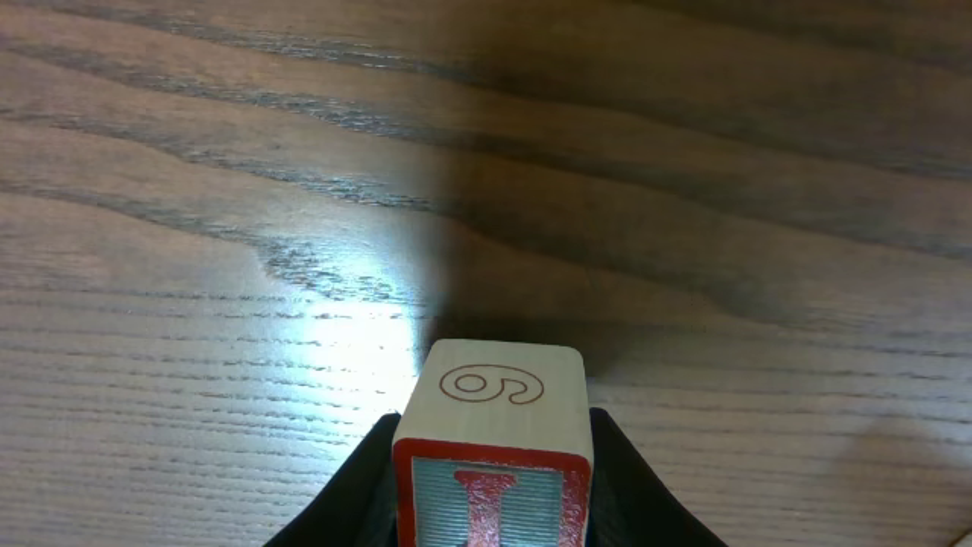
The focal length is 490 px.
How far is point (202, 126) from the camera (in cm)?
9.2
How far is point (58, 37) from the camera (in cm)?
8.7
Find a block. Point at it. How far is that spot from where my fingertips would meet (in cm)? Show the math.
Where the fingertips would meet: at (480, 452), depth: about 9.5 cm
Block: at (494, 447), depth: about 7.1 cm
Ahead = object depth - fingertip depth = 7.1 - 9.5 = -2.4 cm
Right of the fingertips: about 0.2 cm
Down from the fingertips: about -0.9 cm
Straight-line distance = sqrt(ahead^2 + right^2 + down^2) = sqrt((-2.4)^2 + 0.2^2 + (-0.9)^2) = 2.6 cm
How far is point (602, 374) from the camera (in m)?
0.107
